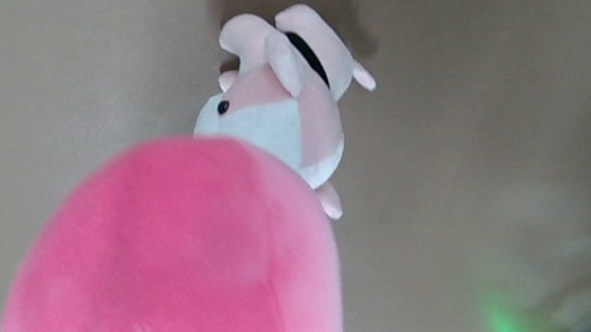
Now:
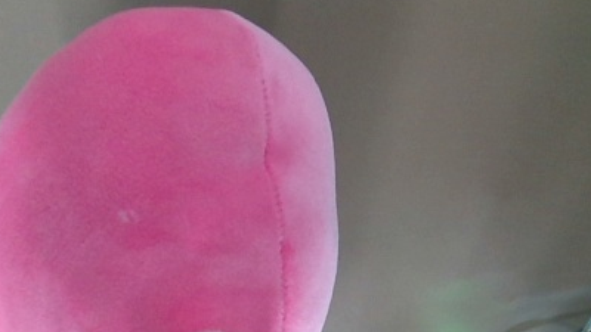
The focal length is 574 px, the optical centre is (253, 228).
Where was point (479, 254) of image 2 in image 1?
[563, 151]
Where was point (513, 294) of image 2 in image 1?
[590, 227]
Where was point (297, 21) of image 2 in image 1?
out of view
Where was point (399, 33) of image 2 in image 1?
out of view
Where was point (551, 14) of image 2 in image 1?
out of view
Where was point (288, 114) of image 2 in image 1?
moved
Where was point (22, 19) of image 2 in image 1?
out of view
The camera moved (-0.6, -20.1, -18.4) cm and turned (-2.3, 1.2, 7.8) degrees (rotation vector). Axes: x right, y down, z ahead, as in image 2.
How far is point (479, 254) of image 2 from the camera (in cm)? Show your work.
Same point in image 1: (563, 151)
Lens distortion: small
Without the rotation = (563, 151) rotated by (2.3, -1.2, -7.8) degrees = (535, 88)
Disparity in y = 88 - 254 = -166 px
Pixels from centre = 88 - 228 = -140 px
Depth = (focal length * move down - pixels from centre * move ahead) / disparity = (574 * (-20.1) - (-140) * (-18.4)) / (-166) = (-11537.4 - 2576) / (-166) = -14113.4 / (-166) = 85.0 cm
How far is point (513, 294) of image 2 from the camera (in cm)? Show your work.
Same point in image 1: (590, 227)
Lens distortion: small
Without the rotation = (590, 227) rotated by (2.3, -1.2, -7.8) degrees = (570, 160)
Disparity in y = 160 - 294 = -134 px
Pixels from centre = 160 - 228 = -68 px
Depth = (focal length * move down - pixels from centre * move ahead) / disparity = (574 * (-20.1) - (-68) * (-18.4)) / (-134) = (-11537.4 - 1251.2) / (-134) = -12788.6 / (-134) = 95.4 cm
